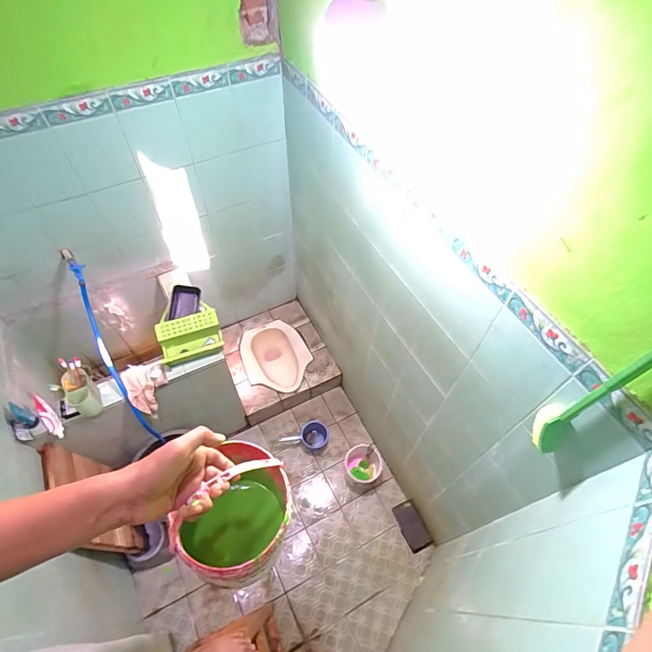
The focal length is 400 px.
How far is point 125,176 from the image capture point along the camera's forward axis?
5.376 ft

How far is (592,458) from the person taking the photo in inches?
34.88

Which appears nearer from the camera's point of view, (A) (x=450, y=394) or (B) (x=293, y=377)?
(A) (x=450, y=394)

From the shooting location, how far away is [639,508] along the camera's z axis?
0.677 metres

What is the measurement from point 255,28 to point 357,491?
7.292ft

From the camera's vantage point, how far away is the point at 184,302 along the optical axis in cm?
187.3

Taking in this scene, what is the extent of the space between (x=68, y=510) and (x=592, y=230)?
0.837 meters

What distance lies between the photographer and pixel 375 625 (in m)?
1.846

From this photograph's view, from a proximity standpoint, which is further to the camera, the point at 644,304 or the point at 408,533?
the point at 408,533

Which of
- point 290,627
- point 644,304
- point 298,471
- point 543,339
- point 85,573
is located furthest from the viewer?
point 298,471

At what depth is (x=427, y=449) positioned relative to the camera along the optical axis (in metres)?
1.728

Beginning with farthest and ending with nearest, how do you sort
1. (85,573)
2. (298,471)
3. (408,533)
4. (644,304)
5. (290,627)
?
(298,471), (408,533), (290,627), (85,573), (644,304)

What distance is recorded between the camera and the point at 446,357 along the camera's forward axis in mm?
1289

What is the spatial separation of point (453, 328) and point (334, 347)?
1.336m

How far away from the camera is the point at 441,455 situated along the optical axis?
161.4 cm

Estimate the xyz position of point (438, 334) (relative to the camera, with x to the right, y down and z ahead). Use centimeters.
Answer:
(35.0, 2.8, 125.9)

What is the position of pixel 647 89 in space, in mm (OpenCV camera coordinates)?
(437, -322, 549)

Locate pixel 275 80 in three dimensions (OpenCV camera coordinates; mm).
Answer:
(-206, -1000, 1640)

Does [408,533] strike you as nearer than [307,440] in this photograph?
Yes

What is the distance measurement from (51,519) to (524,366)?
957 millimetres

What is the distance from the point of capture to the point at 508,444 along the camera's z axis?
114.1cm

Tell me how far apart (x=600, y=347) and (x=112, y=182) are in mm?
1757

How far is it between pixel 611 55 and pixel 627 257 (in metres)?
0.297
